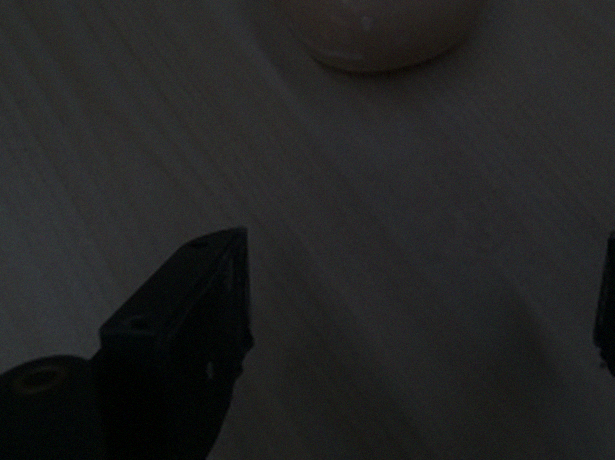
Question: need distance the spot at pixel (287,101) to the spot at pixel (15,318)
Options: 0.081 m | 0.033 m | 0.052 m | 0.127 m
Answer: 0.081 m

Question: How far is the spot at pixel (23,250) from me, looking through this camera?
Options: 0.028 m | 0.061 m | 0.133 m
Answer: 0.133 m

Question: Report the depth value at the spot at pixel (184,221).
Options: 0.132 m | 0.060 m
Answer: 0.132 m

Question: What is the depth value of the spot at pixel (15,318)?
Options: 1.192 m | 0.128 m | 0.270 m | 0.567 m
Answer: 0.128 m

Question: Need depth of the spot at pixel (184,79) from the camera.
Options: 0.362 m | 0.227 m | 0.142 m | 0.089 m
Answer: 0.142 m

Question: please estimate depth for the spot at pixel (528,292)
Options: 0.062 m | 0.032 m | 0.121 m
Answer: 0.121 m

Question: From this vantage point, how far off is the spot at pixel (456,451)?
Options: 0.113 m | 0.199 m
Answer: 0.113 m

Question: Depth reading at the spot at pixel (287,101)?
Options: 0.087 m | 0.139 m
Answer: 0.139 m

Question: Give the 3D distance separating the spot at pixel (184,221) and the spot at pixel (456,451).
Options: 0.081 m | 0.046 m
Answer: 0.081 m

